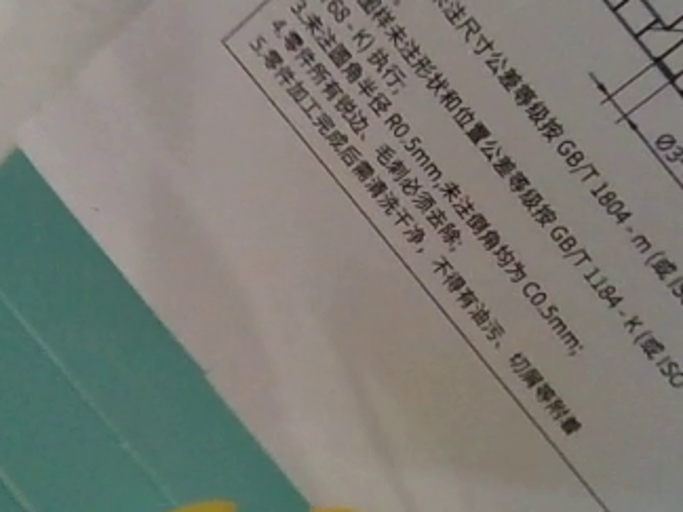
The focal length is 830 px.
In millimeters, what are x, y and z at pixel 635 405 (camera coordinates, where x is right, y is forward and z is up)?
(37, 109, -19)

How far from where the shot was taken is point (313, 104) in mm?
106

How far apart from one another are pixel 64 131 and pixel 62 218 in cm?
1.2

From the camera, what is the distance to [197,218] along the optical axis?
4.37 inches

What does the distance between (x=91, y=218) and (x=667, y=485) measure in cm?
8.4

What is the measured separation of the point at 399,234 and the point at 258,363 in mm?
26

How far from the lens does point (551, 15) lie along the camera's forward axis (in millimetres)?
100

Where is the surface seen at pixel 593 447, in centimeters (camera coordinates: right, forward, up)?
(3.2, 11.1, -2.5)

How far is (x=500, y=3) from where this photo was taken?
100 millimetres

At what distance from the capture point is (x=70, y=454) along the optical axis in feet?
0.397

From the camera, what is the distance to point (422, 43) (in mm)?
103

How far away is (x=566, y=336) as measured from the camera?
108 millimetres

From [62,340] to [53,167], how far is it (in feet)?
0.082

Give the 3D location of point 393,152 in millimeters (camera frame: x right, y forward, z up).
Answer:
(6, 106, 13)

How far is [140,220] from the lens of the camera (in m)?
0.112

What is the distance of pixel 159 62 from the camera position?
4.22 inches

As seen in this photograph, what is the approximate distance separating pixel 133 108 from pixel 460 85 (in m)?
0.043

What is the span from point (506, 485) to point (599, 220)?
0.037 meters
